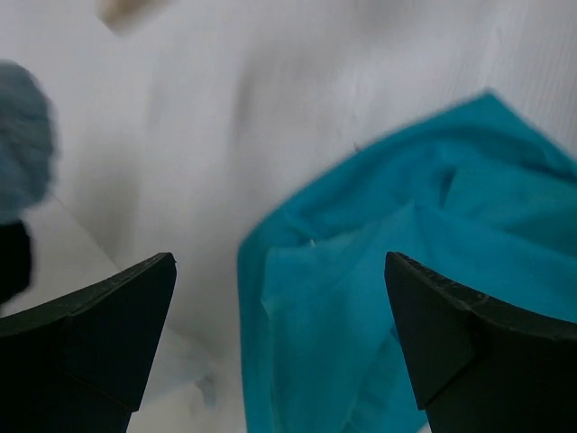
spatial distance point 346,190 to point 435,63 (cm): 13.1
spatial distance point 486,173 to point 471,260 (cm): 7.2
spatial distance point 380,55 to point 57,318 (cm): 31.5
